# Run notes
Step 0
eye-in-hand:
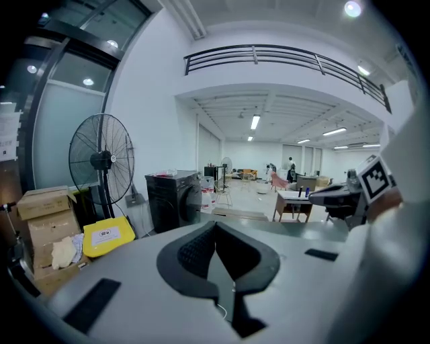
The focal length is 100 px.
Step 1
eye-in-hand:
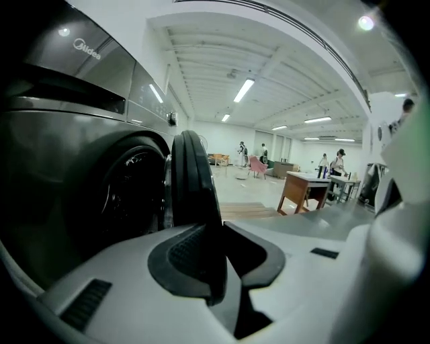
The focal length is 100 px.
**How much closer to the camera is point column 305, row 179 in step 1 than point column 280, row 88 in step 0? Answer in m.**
0.33 m.

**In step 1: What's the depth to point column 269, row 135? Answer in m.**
5.77 m.

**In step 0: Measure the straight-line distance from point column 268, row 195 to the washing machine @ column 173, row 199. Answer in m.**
3.95 m.

